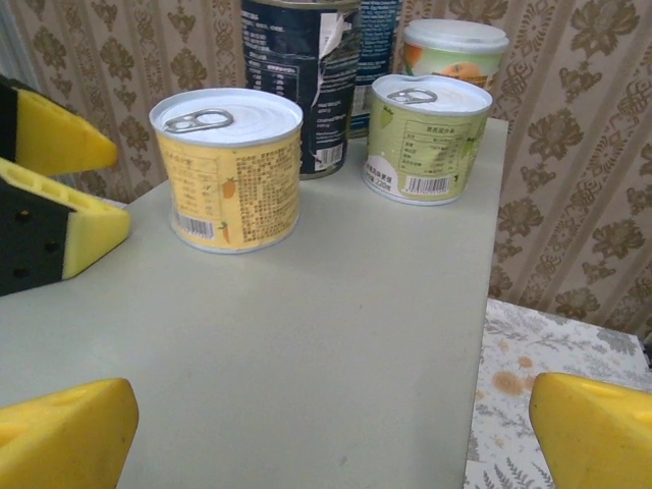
<question>fingertips—the yellow can @ (229,167) distance (mm)? Format: JSON</question>
<answer>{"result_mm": 123}</answer>
